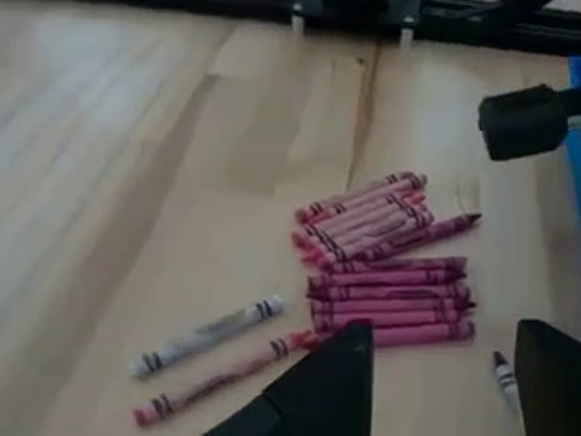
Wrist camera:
> How far is the magenta crayons at [383, 263] from where the picture was taken? In cm, please. Answer in a sentence.
The scene depth at the magenta crayons at [383, 263] is 34.3 cm.
> What depth does the camera see the spot at [403, 315] at? In cm, please. Answer in a sentence.
The distance between the lens and the spot at [403, 315] is 31.1 cm.
> If you stretched a string from the magenta crayons at [383, 263] straight to the spot at [521, 68], how long would it be? In cm, please. Answer in a sentence.
distance from the magenta crayons at [383, 263] to the spot at [521, 68] is roughly 30.9 cm
> Which of the spot at [122, 368] and the spot at [486, 19] is at the greater distance from the camera? Answer in a sentence.
Of the spot at [122, 368] and the spot at [486, 19], the more distant from the viewpoint is the spot at [486, 19].
> I want to know how far the spot at [324, 197] is from the camera. In cm, please. Answer in a sentence.
Judging by eye, the spot at [324, 197] is 40.1 cm from the camera.
> The spot at [521, 68] is how far from the camera? In cm, please. Answer in a sentence.
From the lens, the spot at [521, 68] is about 54.3 cm away.
> Any idea how far the spot at [486, 19] is from the spot at [403, 315]? In cm, please. Answer in a sentence.
The real-world distance between the spot at [486, 19] and the spot at [403, 315] is approximately 37.8 cm.
> how far is it the spot at [122, 368] to the spot at [324, 197]
In cm, please. Answer in a sentence.
A string stretched from the spot at [122, 368] to the spot at [324, 197] would measure 16.7 cm.
